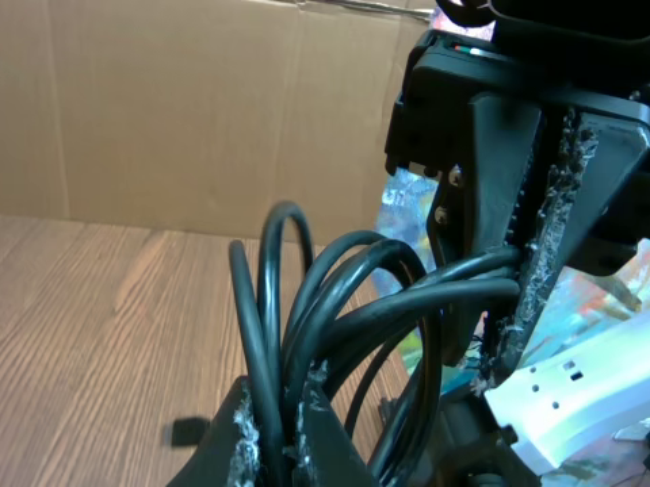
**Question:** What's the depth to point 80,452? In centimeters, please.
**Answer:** 42.8 cm.

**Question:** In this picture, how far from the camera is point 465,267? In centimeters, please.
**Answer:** 12.3 cm.

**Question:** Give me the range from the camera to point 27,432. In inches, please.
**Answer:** 17.0 in.

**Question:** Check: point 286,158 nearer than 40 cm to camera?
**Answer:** No.

